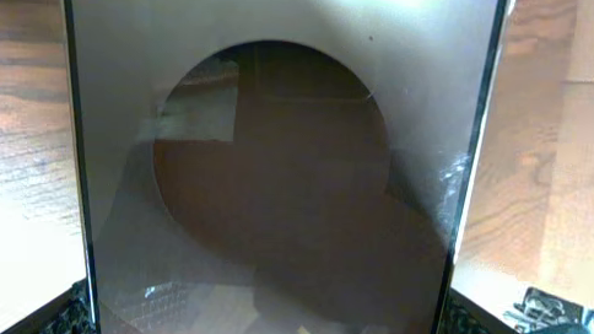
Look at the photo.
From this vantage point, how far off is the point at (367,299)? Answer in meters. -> 0.091 meters
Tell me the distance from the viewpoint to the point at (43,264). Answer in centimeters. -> 20.2 centimeters
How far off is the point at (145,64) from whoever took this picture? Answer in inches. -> 3.1 inches
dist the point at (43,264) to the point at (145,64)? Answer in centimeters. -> 17.9 centimeters
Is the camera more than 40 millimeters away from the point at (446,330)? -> yes
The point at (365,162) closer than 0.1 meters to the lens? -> yes
